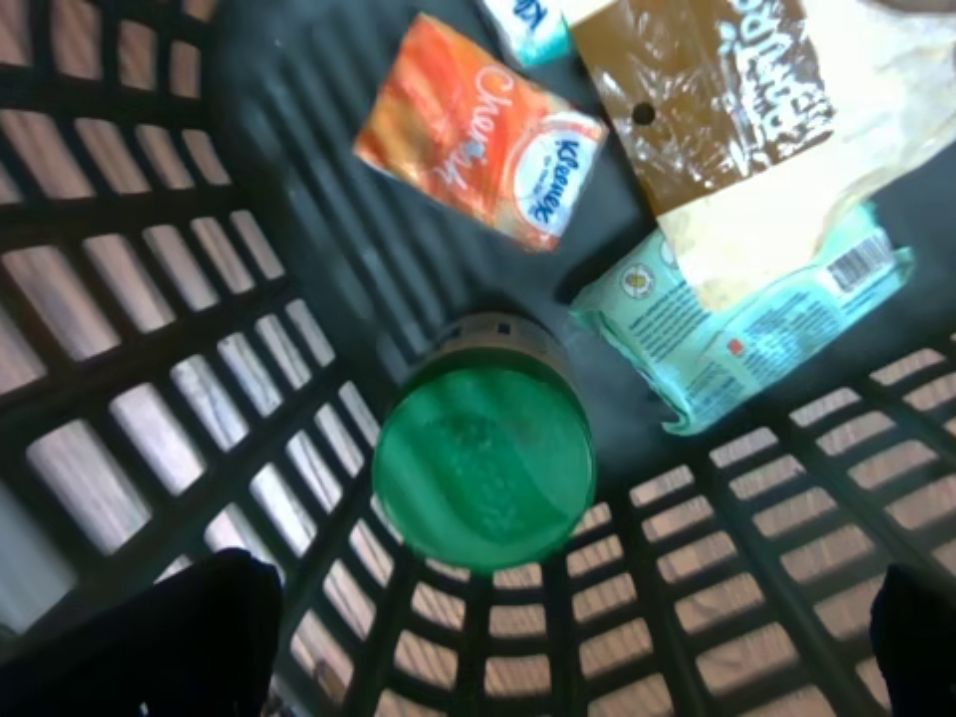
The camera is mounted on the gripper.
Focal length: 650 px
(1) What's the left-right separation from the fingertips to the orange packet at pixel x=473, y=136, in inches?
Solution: left: 1.2 in
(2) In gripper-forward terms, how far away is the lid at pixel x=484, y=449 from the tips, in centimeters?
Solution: 7.2 cm
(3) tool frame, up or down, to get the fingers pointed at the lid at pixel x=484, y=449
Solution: down
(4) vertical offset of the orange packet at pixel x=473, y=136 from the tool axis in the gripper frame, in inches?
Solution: up: 1.8 in
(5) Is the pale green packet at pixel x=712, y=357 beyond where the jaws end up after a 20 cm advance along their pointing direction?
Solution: no
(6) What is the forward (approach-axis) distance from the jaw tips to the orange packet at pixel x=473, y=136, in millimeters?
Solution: 143 mm
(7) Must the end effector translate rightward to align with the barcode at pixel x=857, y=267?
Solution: yes
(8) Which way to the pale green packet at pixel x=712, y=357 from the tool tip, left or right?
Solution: right
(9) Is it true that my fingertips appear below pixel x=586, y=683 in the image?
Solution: no
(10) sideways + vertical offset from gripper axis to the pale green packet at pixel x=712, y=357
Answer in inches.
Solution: right: 2.0 in, down: 1.2 in
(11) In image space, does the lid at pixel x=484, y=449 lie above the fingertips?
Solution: yes
